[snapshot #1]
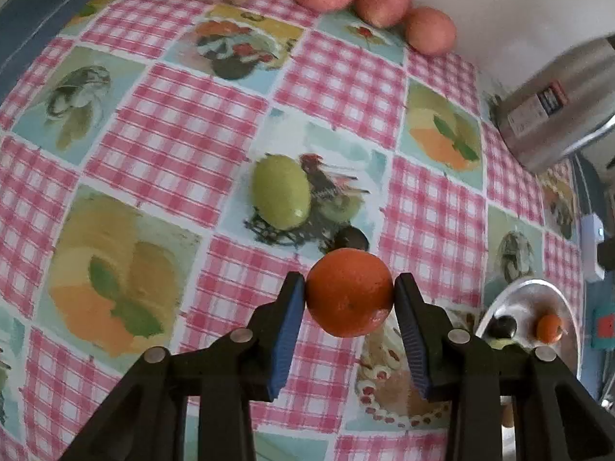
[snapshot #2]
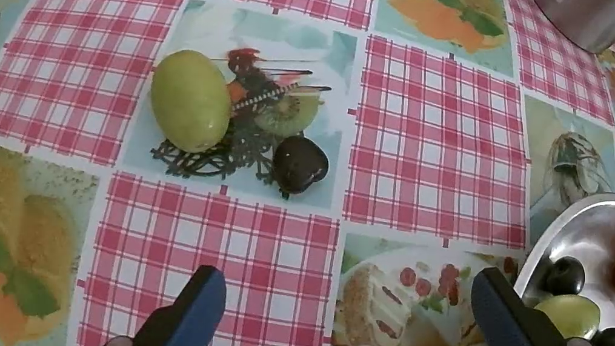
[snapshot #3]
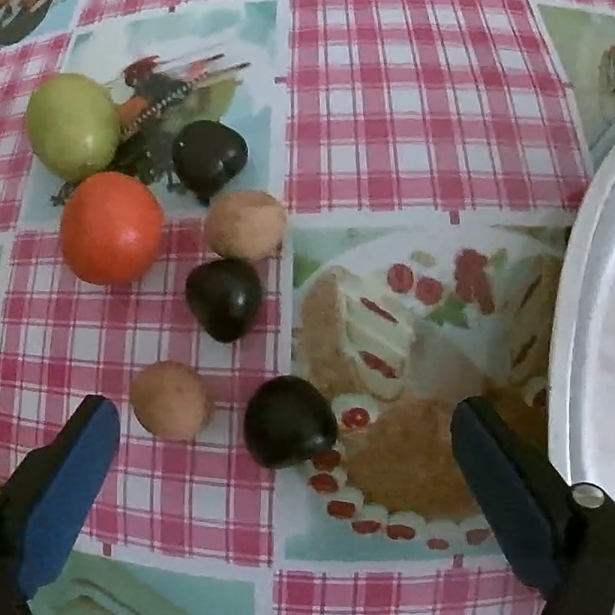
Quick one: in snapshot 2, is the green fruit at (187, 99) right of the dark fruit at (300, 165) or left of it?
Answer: Left.
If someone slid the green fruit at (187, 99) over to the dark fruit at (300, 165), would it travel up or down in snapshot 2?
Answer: Down.
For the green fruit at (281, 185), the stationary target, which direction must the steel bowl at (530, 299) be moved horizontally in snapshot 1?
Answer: Left.
